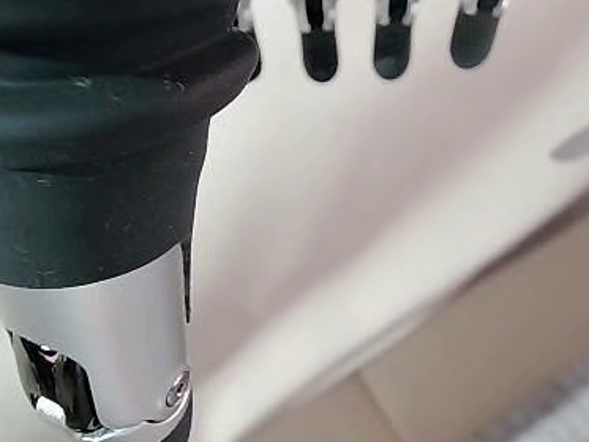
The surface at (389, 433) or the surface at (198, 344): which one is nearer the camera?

the surface at (198, 344)

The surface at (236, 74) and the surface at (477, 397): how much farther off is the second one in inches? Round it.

11 in

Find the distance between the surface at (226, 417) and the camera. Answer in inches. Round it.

13 in

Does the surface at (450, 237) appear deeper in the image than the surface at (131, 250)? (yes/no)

yes

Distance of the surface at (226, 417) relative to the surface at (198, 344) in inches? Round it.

3 in

